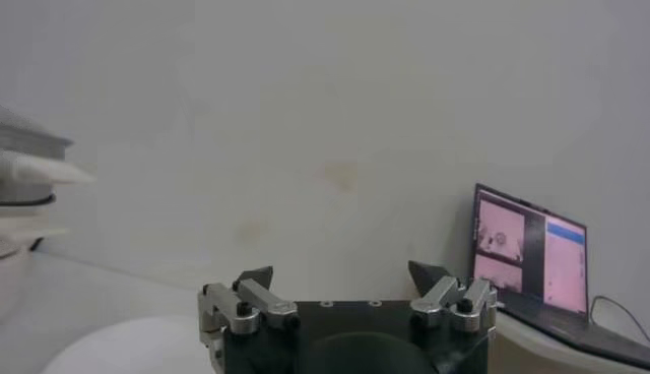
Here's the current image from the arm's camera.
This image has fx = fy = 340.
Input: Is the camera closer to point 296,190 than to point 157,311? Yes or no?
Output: No.
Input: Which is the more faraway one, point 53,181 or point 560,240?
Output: Point 560,240.
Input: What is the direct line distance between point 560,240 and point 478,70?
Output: 48.1 cm.
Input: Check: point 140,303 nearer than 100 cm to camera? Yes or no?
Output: Yes.
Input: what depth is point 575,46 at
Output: 90.1 cm.
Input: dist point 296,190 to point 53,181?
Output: 45.7 cm.
